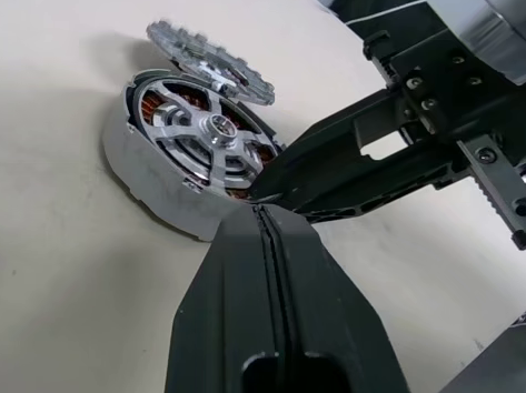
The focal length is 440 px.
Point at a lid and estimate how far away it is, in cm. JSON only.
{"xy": [197, 58], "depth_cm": 25.4}
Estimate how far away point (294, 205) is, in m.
0.170
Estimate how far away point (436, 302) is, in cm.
25.4
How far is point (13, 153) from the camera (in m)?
0.165
